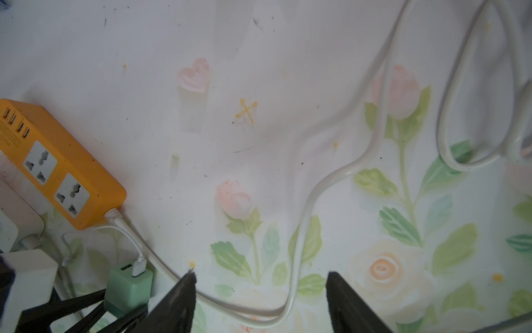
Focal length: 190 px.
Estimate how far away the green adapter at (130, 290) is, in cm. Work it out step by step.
Physical size ≈ 4.7 cm
Opposite edges: (106, 285), (150, 294)
Size in pixels = √((150 − 106)² + (294 − 285)²) = 45 px
Depth = focal length × physical size / size in pixels = 190 × 4.7 / 45 = 19.8 cm
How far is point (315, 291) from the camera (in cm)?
20.0
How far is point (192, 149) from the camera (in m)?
0.21
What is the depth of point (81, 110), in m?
0.23
